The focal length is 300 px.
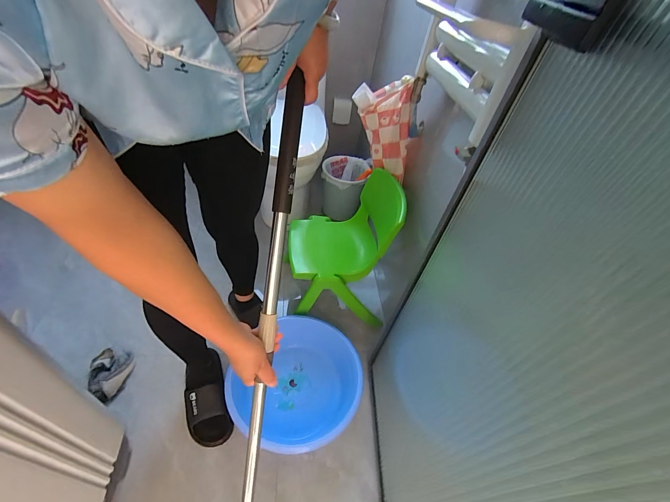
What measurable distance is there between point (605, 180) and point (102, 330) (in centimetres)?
133.0

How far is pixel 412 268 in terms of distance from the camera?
3.478 feet

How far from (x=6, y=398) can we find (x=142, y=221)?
1.022 ft

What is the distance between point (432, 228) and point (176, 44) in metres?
0.927

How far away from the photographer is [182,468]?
2.691 ft

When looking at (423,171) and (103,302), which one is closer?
(423,171)

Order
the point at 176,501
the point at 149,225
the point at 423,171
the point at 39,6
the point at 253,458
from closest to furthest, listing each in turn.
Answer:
the point at 39,6 < the point at 149,225 < the point at 253,458 < the point at 176,501 < the point at 423,171

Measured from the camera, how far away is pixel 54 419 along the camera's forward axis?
48.0 centimetres

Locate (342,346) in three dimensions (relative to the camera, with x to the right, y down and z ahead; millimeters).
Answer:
(23, 315, 999)

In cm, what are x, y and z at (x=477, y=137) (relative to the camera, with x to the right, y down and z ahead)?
(24.0, -19.2, 51.1)

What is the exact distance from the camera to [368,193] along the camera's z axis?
1105mm

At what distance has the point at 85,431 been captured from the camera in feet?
1.856

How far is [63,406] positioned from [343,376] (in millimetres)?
679

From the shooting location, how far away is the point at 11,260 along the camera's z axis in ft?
4.036

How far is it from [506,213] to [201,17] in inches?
16.50

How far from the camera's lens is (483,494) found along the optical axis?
0.630 meters

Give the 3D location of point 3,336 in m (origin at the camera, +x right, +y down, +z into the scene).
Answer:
(-0.438, 0.113, 0.402)

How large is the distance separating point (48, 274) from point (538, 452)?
168.0cm

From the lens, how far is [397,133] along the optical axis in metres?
0.944

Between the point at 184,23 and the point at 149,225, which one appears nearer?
the point at 184,23

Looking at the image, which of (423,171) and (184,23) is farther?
(423,171)

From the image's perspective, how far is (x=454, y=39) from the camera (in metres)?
0.676

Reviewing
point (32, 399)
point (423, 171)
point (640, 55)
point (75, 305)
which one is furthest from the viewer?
point (75, 305)
